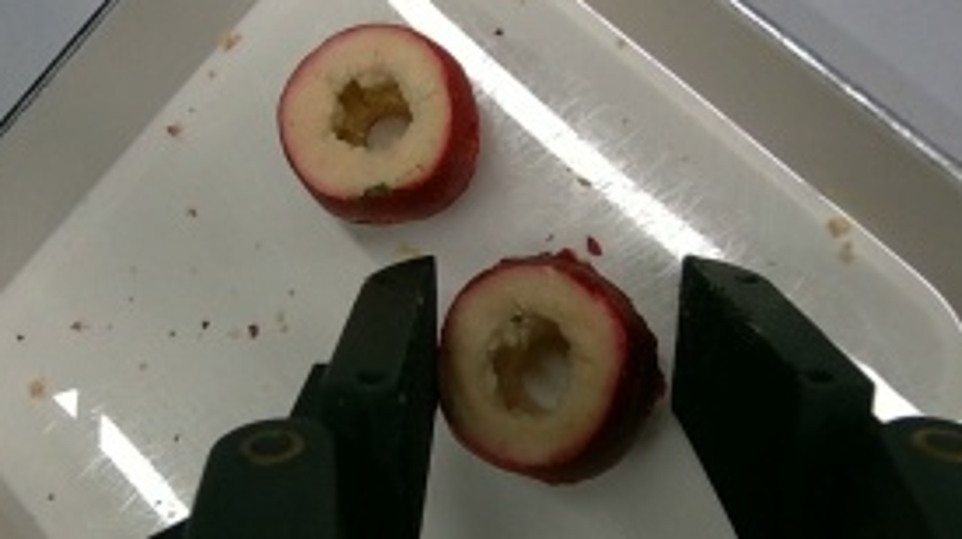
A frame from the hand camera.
required jaw opening for the fruit slice at (376,106) (centimetres): 2.9
the fruit slice at (376,106) depth estimate (centimetres): 11.8
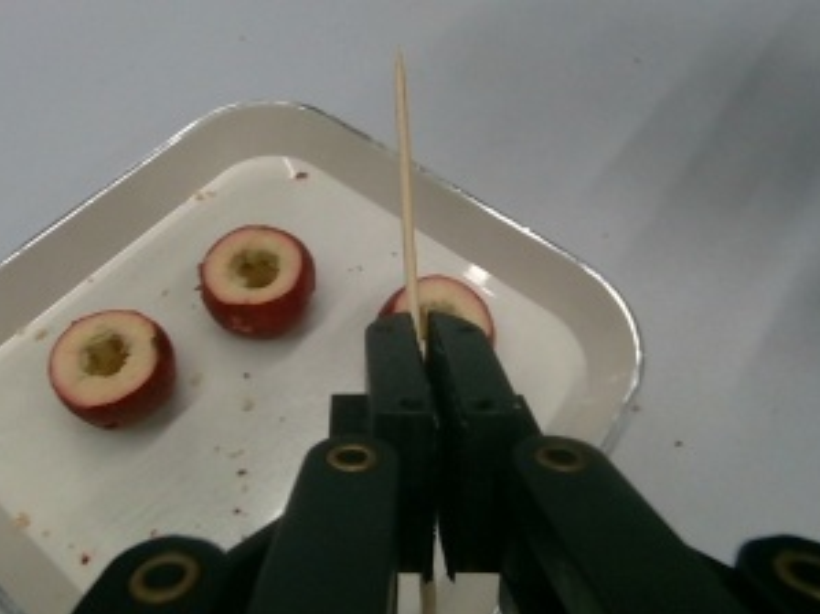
required jaw opening for the fruit at (111,354) (centimetres): 2.9
the white tray depth estimate (centimetres): 14.4
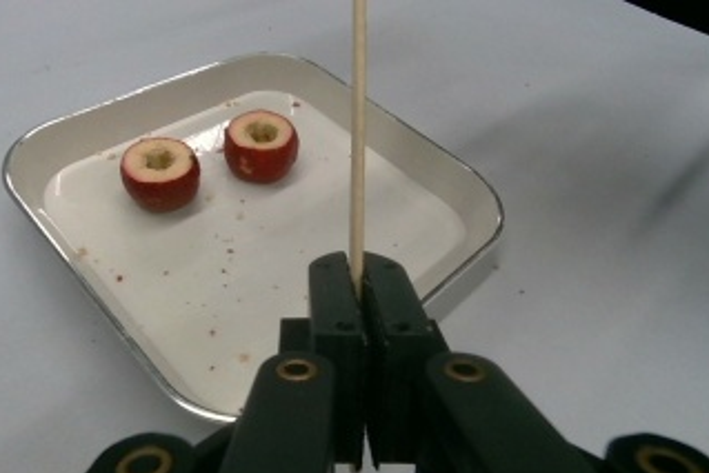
the tray depth estimate (centimetres): 17.2
